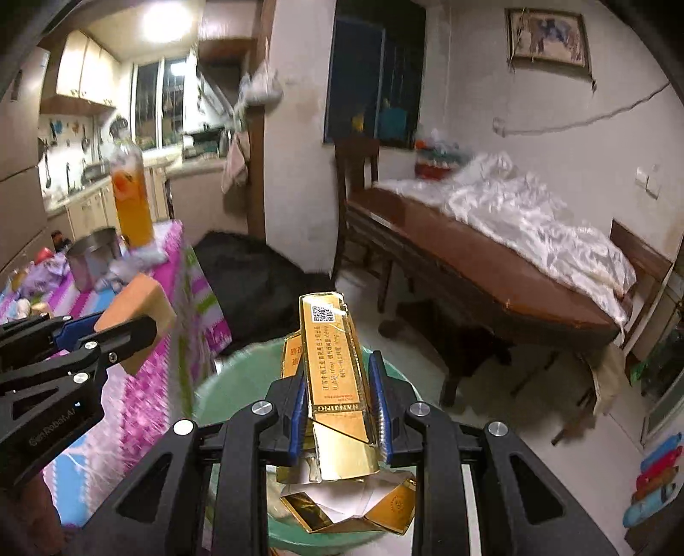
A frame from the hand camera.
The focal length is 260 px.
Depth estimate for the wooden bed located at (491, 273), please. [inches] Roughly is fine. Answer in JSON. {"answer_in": 18}
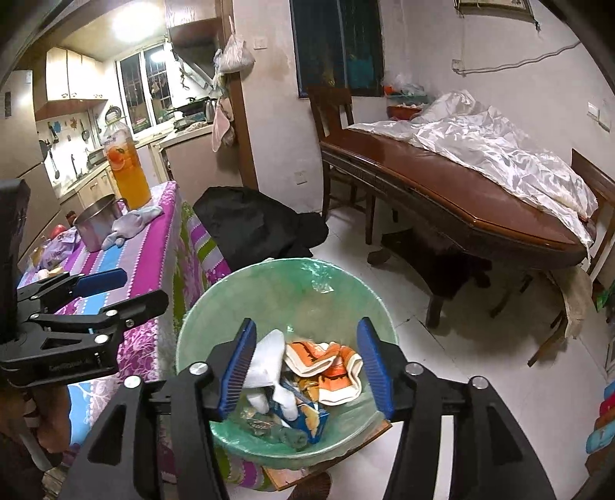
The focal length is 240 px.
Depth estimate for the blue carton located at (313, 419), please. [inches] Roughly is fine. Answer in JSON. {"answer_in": 9}
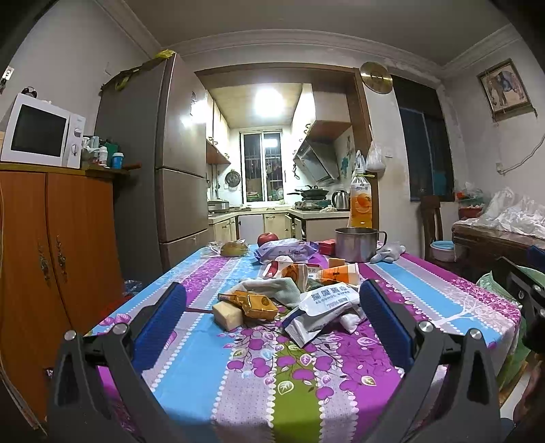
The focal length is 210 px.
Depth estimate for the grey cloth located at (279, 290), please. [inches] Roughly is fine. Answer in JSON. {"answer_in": 14}
